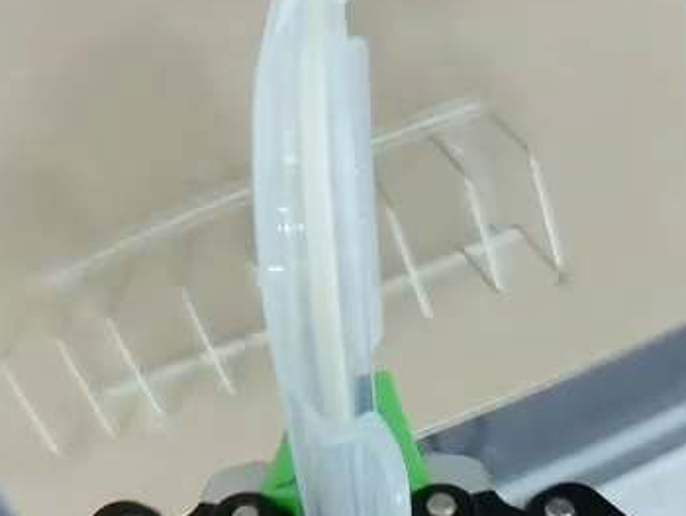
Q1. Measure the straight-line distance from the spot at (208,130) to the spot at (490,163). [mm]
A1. 172

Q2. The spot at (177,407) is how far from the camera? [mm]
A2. 477

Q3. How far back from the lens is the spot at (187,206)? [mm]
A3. 427

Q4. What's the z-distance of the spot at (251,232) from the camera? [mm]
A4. 436

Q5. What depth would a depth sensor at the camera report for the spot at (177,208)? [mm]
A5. 427

